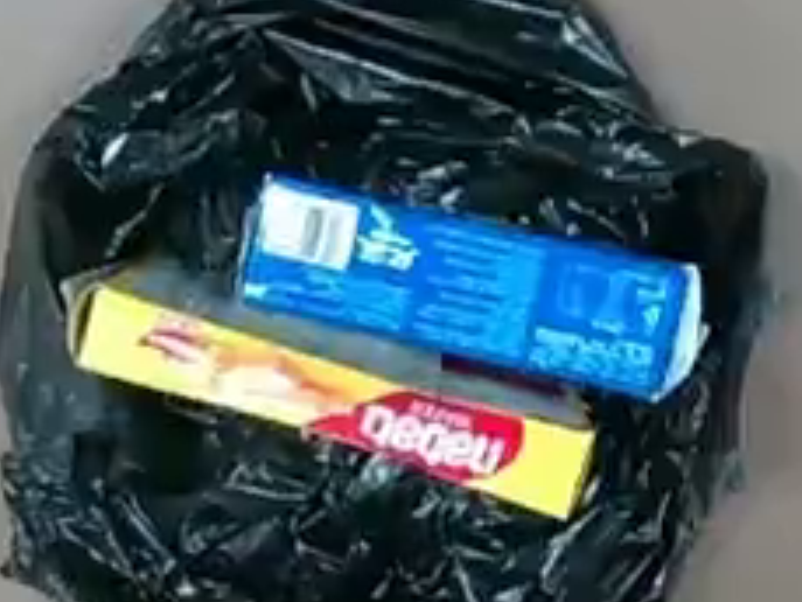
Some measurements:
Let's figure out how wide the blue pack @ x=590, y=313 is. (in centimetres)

5.5

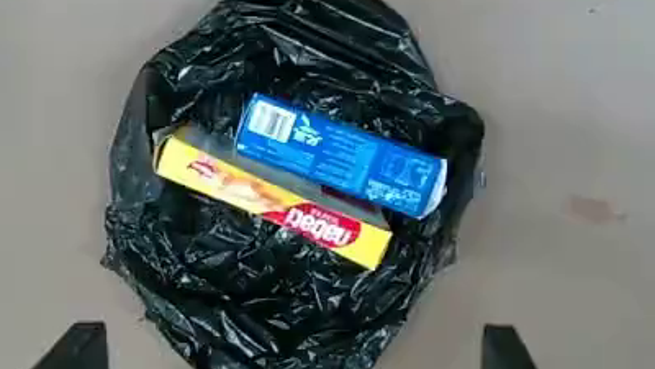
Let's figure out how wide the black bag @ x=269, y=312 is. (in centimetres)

33.6

